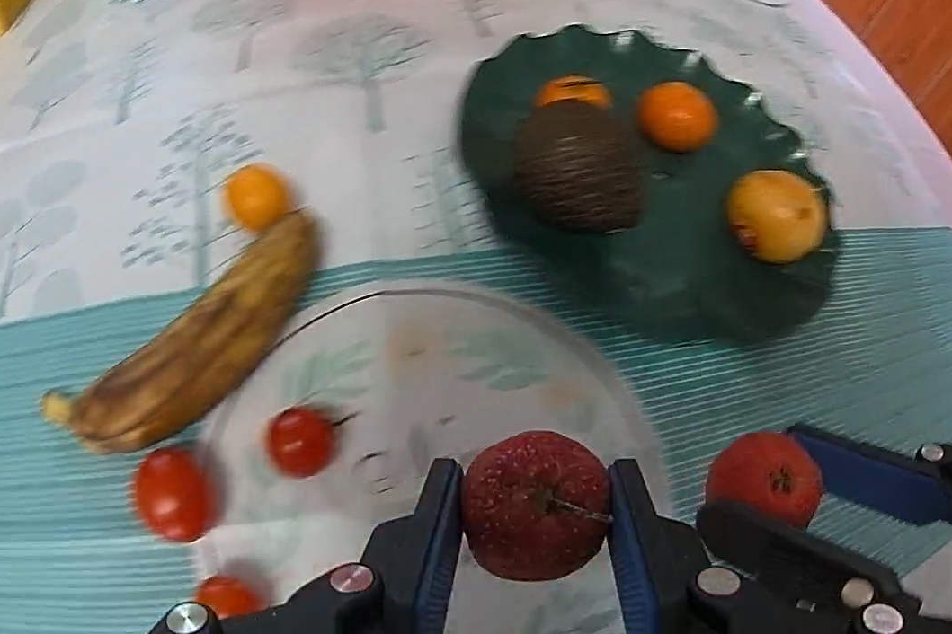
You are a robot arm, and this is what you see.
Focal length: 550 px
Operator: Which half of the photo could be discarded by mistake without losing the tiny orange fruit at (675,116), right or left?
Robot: Left
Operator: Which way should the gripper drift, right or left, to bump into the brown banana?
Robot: Left
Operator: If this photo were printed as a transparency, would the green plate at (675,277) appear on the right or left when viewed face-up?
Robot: Right
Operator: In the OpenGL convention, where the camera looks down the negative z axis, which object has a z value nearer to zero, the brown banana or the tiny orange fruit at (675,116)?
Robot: The brown banana
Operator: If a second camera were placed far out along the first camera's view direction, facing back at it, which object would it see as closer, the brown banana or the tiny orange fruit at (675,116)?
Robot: The tiny orange fruit
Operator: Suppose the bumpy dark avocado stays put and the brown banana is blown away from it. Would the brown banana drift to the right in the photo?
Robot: No
